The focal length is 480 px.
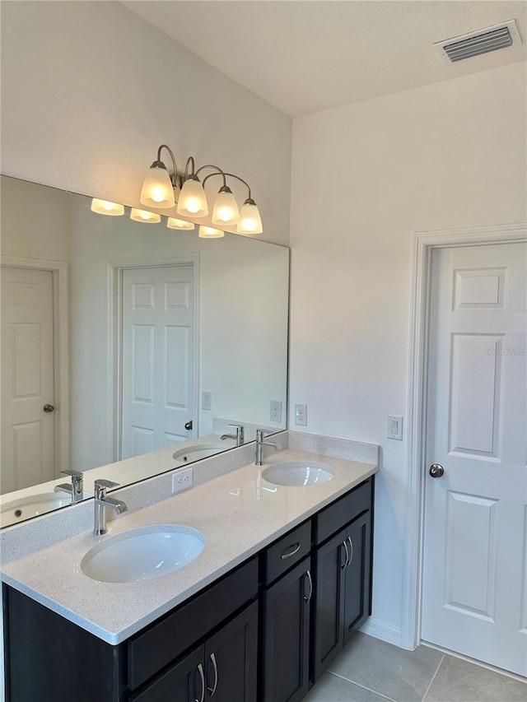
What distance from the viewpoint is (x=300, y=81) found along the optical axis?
2316 mm

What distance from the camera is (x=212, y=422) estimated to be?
2.37m

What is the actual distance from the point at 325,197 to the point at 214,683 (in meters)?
2.27

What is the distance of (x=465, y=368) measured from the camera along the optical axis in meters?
2.37

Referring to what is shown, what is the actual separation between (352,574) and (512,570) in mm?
750

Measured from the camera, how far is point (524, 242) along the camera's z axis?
2.20m

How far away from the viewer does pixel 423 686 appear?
219 centimetres

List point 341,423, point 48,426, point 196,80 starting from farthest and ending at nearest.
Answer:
point 341,423 → point 196,80 → point 48,426

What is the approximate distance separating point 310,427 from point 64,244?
166cm

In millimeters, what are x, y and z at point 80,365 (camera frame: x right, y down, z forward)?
(-655, 53, 1717)

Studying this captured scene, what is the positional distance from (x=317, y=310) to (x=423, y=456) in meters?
0.95

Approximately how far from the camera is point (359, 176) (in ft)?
8.34

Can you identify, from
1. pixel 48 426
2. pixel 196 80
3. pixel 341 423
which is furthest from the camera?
pixel 341 423

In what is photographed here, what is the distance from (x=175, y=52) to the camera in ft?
6.52

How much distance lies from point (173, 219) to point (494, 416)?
175 cm

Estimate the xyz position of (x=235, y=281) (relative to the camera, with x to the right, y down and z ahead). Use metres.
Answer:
(-0.14, -0.36, 2.51)

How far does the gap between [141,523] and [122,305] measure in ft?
2.70

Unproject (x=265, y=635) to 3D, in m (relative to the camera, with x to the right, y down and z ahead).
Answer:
(0.01, 1.01, 1.71)

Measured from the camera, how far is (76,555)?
4.98 feet

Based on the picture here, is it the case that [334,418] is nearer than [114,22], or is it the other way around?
[114,22]

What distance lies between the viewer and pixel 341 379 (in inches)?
103

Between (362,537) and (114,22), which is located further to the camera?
(362,537)

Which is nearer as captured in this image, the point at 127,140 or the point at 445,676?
the point at 127,140
